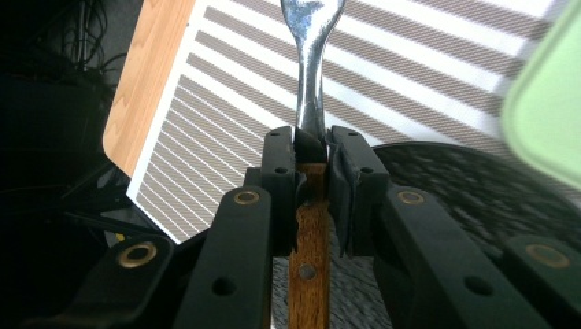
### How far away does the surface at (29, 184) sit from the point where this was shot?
~105.4 centimetres

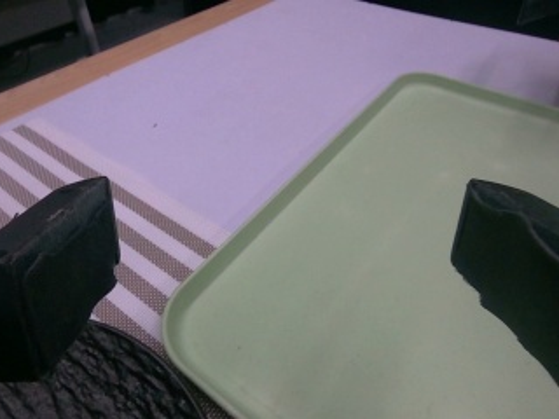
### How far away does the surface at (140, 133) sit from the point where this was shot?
~33.5 centimetres

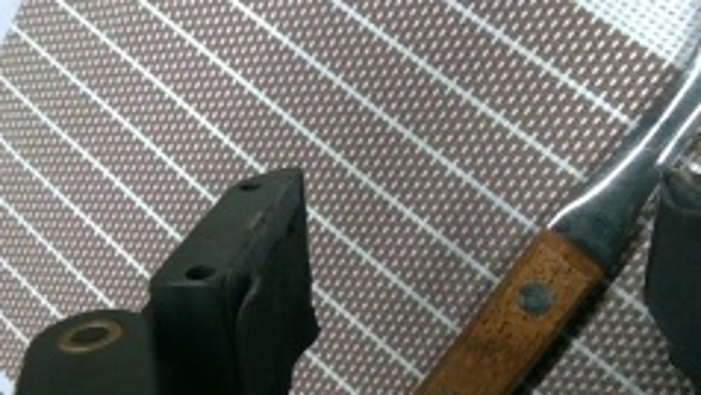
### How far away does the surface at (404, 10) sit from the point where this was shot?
~13.0 centimetres

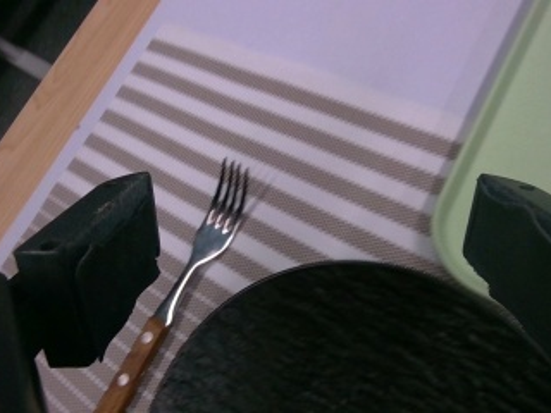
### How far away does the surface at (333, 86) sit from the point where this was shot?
~24.2 centimetres

